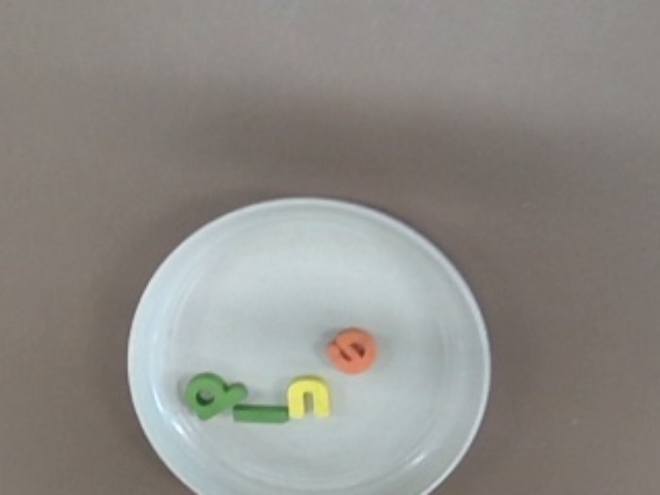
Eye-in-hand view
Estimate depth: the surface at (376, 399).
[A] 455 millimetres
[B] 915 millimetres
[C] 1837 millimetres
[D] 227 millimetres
[A] 455 millimetres

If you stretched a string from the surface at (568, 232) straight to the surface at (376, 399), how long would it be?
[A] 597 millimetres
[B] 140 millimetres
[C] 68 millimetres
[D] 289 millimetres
[B] 140 millimetres

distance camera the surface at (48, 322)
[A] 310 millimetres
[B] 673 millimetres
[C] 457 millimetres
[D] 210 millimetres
[C] 457 millimetres

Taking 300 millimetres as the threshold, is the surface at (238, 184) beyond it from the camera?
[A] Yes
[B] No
[A] Yes

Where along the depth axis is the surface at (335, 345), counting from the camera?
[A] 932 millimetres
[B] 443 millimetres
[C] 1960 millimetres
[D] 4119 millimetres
[B] 443 millimetres

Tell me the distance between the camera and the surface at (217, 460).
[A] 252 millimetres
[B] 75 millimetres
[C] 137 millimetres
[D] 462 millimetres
[D] 462 millimetres

